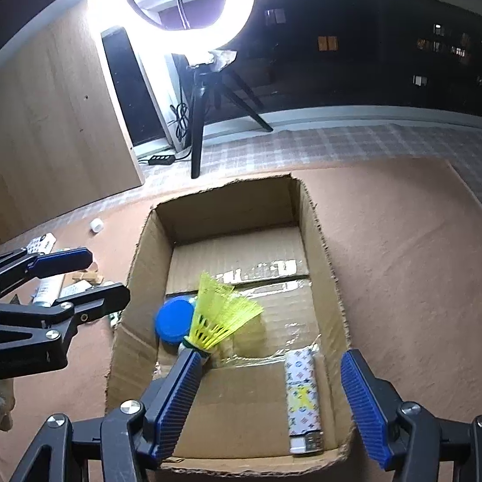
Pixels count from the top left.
Set the gripper width for the patterned lighter: how wide is it in mm?
Answer:
22 mm
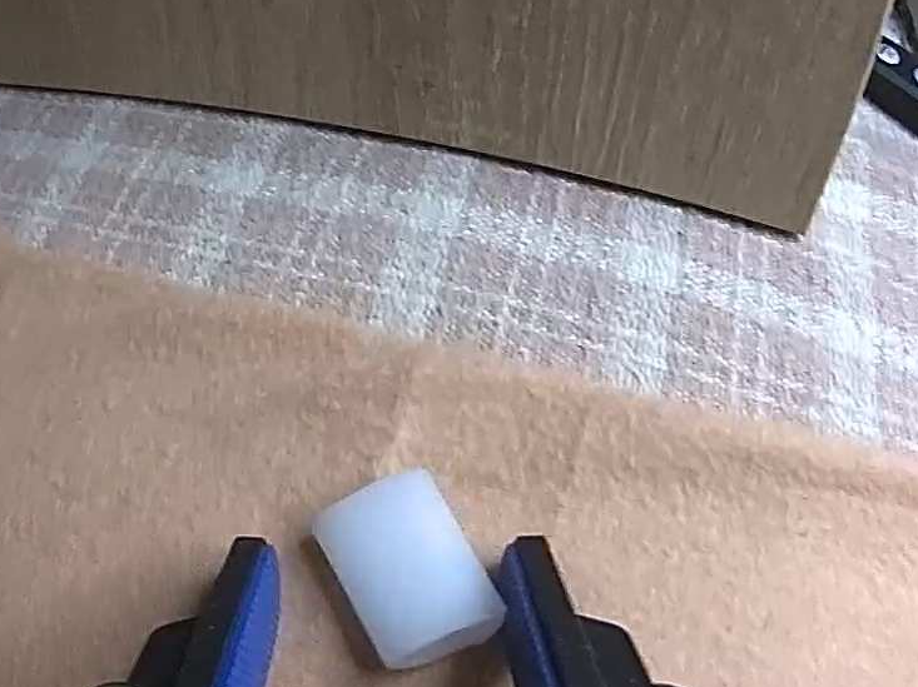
Set the gripper width for the white plastic cylinder: how wide is it in mm?
Answer:
20 mm
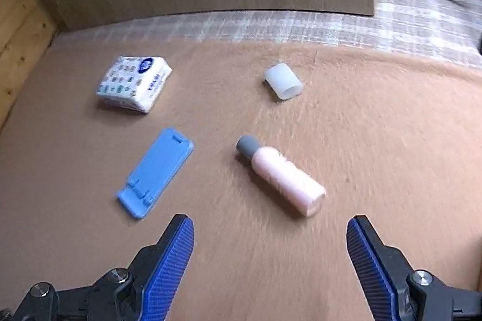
Set the gripper width for the pink bottle: how wide is it in mm?
Answer:
18 mm
